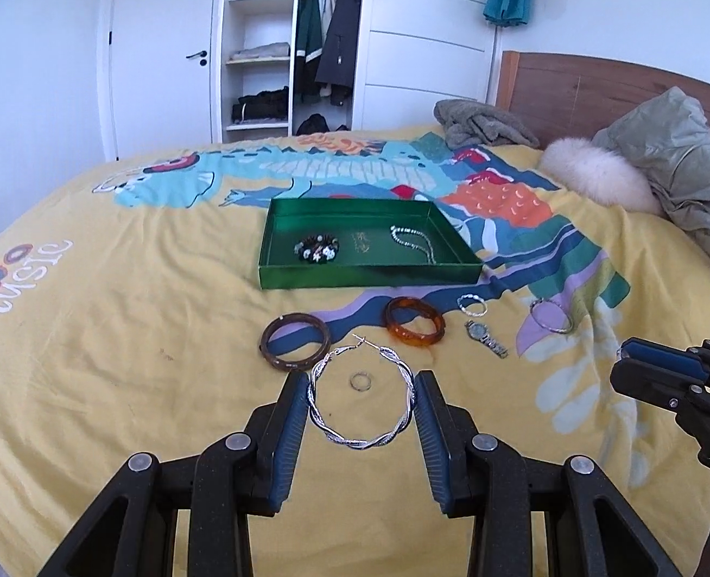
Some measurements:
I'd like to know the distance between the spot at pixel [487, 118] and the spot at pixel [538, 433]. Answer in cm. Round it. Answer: 96
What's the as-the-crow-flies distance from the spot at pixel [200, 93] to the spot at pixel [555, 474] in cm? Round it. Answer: 249
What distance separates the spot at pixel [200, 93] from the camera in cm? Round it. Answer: 182
